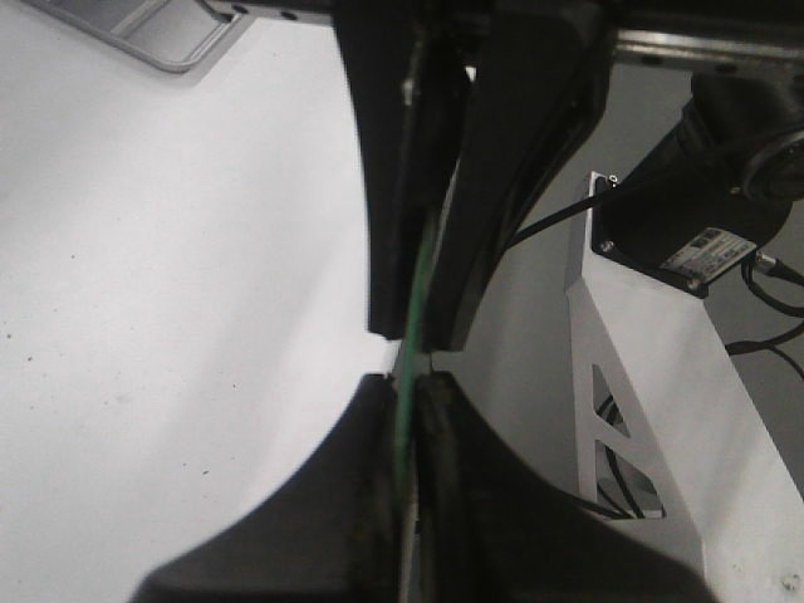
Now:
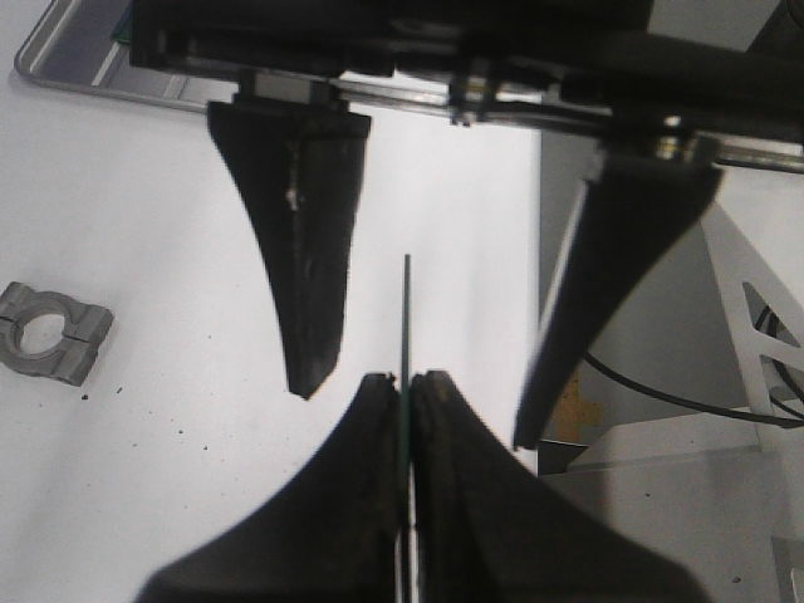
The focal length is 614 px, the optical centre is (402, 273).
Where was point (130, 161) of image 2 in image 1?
[50, 77]
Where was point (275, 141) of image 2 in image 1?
moved
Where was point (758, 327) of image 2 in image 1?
[599, 412]
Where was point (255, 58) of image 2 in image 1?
moved
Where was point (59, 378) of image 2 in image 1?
out of view
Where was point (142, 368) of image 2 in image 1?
out of view
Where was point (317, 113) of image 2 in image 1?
moved
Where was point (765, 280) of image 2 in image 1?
[611, 363]
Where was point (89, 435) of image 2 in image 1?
out of view
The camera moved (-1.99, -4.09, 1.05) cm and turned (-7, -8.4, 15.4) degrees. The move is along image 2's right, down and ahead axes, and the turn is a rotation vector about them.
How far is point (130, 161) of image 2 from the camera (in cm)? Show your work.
Match in image 1: (50, 77)
Lens distortion: small
Corrected for the turn = (50, 77) rotated by (7, 8.4, -15.4) degrees = (104, 97)
Shift in y = 97 − 161 = -64 px
Pixels from centre = 97 − 273 = -176 px
Depth = (focal length × move down − pixels from centre × move ahead) ÷ shift = (614 × (-4.09) − (-176) × 1.05) ÷ (-64) = (-2511.26 − (-184.8)) ÷ (-64) = -2326.46 ÷ (-64) = 36.4 cm
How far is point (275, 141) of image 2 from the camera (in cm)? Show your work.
Match in image 1: it moved, so can't triangulate
Depth ≈ 12.8 cm
